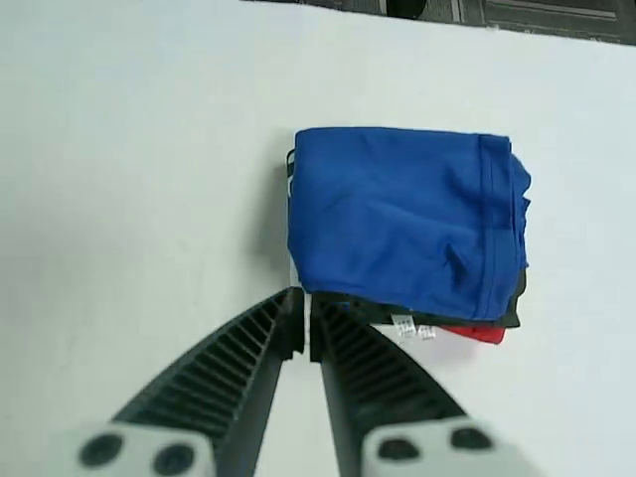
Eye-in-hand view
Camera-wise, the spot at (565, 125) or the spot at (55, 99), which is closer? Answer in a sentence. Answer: The spot at (55, 99) is closer to the camera.
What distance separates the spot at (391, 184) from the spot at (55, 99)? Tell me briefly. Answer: roughly 286 mm
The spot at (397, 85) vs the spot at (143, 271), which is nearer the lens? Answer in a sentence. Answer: The spot at (143, 271) is closer.
